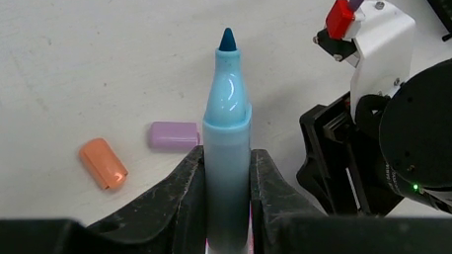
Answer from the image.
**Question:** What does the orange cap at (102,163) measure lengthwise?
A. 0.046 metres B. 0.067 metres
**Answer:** A

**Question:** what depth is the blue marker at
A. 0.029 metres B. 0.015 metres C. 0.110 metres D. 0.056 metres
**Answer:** C

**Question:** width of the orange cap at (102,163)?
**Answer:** 0.024 metres.

